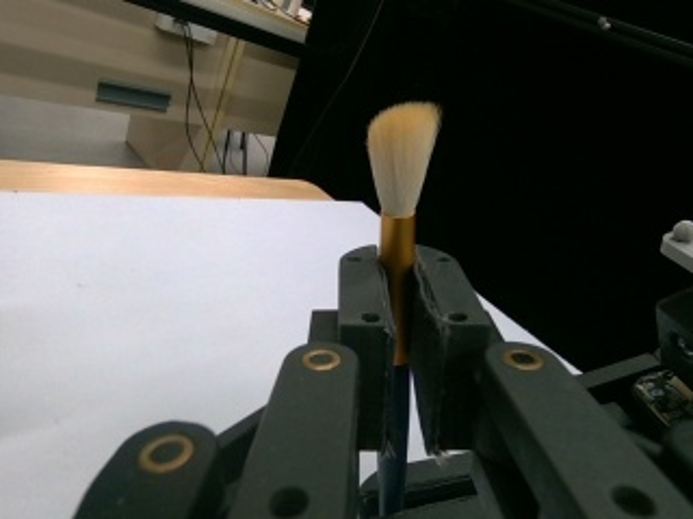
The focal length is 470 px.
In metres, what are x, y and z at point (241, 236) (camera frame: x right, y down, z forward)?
(-0.096, -0.021, 0.431)

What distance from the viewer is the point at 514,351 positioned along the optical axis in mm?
73

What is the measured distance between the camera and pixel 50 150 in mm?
1653

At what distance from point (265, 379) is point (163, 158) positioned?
65.85 inches

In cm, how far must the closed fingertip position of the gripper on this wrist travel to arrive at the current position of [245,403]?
18.3

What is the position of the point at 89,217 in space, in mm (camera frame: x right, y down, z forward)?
(-199, -33, 364)

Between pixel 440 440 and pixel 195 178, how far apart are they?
0.517 metres

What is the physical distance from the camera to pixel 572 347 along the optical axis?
3.624 ft

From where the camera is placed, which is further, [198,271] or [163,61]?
[163,61]

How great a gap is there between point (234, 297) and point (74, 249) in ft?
0.373

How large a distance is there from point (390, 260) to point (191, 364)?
21.2 cm

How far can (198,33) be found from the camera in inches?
53.91

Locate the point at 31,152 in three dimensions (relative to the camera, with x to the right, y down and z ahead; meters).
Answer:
(-1.069, -0.364, 1.584)

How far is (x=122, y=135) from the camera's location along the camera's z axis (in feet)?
6.567

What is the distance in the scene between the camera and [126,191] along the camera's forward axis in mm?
454

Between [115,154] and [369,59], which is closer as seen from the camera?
[369,59]

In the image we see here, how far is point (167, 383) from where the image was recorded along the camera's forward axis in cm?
25.8

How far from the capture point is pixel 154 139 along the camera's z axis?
180.2 centimetres

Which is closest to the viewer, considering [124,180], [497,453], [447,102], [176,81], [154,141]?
[497,453]

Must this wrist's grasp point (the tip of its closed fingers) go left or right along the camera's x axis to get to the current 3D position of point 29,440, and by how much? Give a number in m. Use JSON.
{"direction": "left", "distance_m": 0.148}

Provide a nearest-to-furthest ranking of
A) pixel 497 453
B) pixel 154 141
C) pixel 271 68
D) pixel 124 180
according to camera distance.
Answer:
1. pixel 497 453
2. pixel 124 180
3. pixel 271 68
4. pixel 154 141

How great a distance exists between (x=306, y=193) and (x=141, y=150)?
4.892ft

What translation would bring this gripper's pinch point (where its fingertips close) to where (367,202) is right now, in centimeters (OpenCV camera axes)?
(5.6, -19.0, 138.2)

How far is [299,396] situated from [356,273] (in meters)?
0.038

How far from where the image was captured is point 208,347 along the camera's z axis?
294 mm

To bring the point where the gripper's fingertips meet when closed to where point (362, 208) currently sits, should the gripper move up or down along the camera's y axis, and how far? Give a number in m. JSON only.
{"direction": "up", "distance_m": 0.075}
